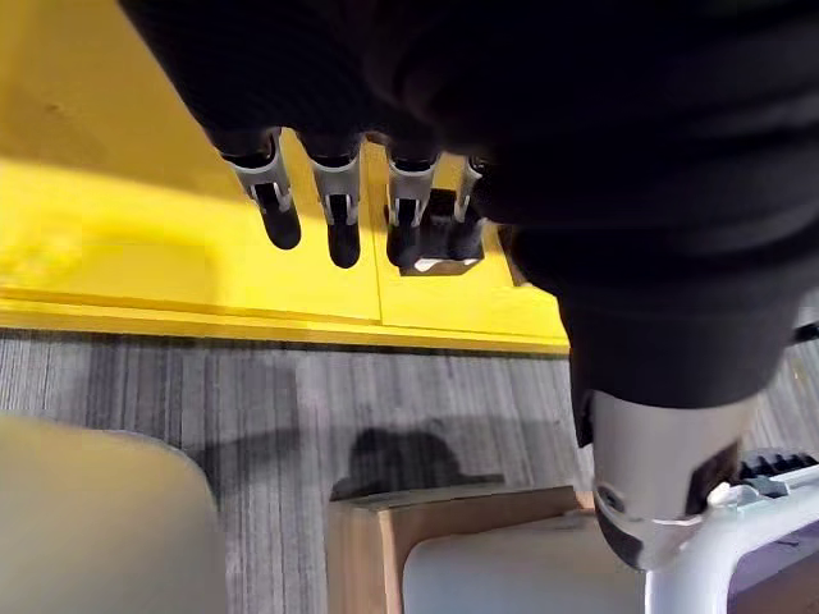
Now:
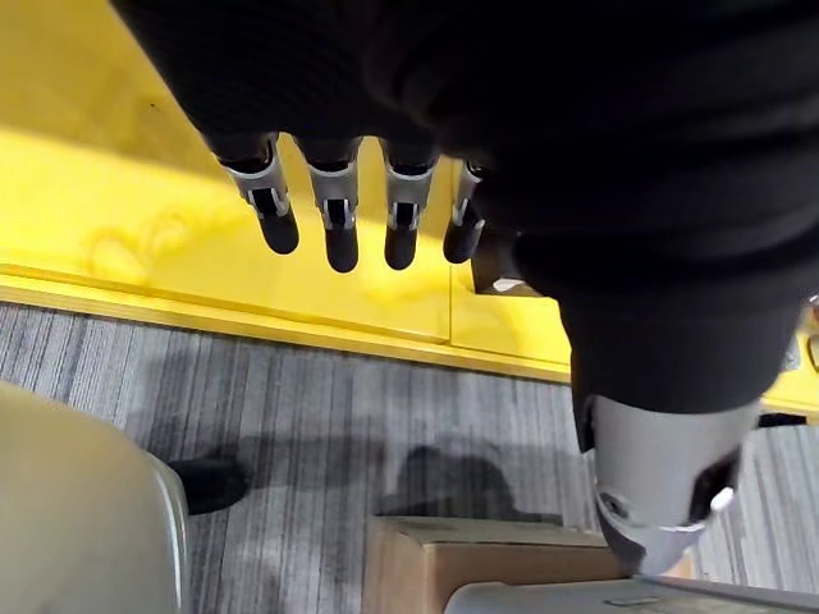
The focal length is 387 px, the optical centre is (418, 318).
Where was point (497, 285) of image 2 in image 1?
[418, 266]
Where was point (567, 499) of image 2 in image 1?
[507, 459]
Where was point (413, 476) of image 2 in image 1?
[365, 458]
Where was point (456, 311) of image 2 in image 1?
[384, 293]
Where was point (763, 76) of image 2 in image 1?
on the gripper
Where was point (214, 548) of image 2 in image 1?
hidden
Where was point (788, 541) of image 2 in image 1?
hidden
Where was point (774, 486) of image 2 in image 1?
hidden
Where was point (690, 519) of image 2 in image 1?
on the gripper
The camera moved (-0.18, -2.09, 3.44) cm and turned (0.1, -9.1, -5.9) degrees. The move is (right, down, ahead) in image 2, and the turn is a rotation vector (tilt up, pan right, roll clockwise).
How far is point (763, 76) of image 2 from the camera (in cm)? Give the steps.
Same point in image 1: it moves with the camera, so can't triangulate
Depth by eye ≈ 3.8 cm
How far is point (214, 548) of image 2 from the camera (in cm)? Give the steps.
Same point in image 1: hidden, so can't triangulate
Depth by eye ≈ 45.7 cm
